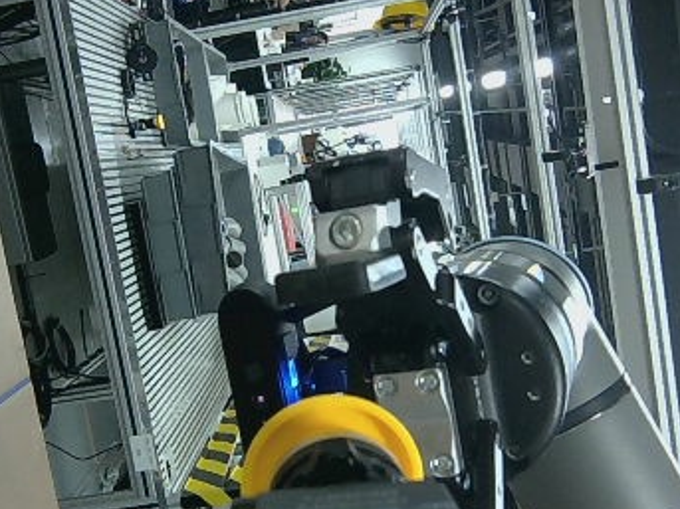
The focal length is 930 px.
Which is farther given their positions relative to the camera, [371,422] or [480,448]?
[480,448]

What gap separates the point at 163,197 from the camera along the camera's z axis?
1.925 meters

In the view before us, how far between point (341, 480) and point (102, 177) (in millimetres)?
1662

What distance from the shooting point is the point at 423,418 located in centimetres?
26.8

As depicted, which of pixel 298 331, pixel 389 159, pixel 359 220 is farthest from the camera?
pixel 298 331

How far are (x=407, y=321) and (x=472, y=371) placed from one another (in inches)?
0.94

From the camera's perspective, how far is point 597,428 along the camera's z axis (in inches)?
17.15

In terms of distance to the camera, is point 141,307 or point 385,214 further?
point 141,307

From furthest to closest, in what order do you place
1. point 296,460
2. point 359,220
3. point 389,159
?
point 359,220 → point 389,159 → point 296,460

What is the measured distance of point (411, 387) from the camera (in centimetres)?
26.8

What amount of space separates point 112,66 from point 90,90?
0.194 metres

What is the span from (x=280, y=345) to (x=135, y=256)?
1586 millimetres

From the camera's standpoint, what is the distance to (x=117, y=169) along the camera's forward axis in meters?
1.876

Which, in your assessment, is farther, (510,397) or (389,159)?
(510,397)

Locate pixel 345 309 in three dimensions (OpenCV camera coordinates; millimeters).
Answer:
(2, 17, 277)

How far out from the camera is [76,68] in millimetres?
1780

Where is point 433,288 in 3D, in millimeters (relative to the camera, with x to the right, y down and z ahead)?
(27, 10, 268)

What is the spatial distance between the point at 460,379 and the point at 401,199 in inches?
2.29

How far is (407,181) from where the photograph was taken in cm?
24.5

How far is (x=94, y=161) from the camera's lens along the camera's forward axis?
176.4cm

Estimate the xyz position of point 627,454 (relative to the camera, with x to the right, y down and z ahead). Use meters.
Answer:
(0.134, 0.094, 0.439)

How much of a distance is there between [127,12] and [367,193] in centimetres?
212.6

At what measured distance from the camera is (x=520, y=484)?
0.451m
